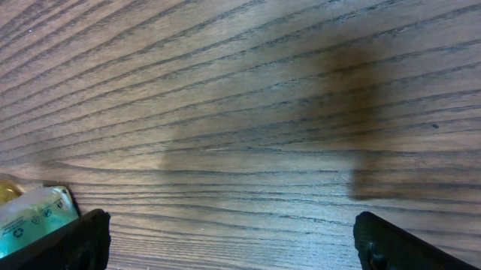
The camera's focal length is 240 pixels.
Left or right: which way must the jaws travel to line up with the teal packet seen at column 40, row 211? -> left
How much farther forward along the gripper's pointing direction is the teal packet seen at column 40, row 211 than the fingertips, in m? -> 0.039 m
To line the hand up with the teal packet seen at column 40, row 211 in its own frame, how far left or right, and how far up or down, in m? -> 0.118 m left, then 0.031 m down
